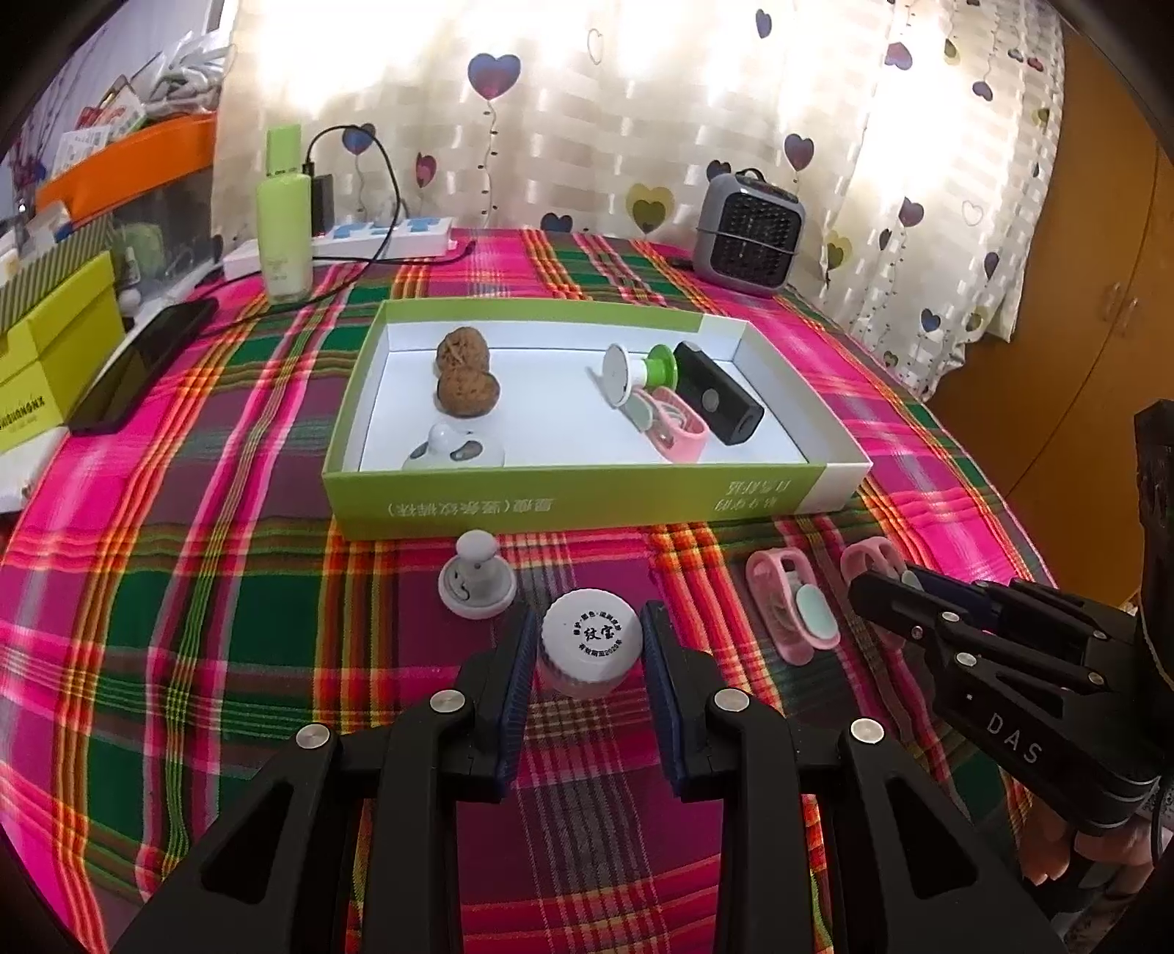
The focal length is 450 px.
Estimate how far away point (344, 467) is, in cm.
15.2
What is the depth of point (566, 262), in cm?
40.9
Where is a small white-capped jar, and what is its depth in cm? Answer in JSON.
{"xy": [591, 650], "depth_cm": 10.6}
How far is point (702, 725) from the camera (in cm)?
7.3
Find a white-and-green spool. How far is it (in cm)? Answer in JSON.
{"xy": [636, 370], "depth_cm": 22.4}
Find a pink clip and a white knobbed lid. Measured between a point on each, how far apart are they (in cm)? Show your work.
Pink clip: pixel (676, 425), depth ≈ 20.8 cm
White knobbed lid: pixel (478, 581), depth ≈ 13.9 cm
Offset in the image plane ≈ 9.7 cm
Depth offset = 20.8 - 13.9 = 6.9 cm
Distance = sqrt(offset in the image plane^2 + depth offset^2) = sqrt(9.7^2 + 6.9^2) = 11.9 cm
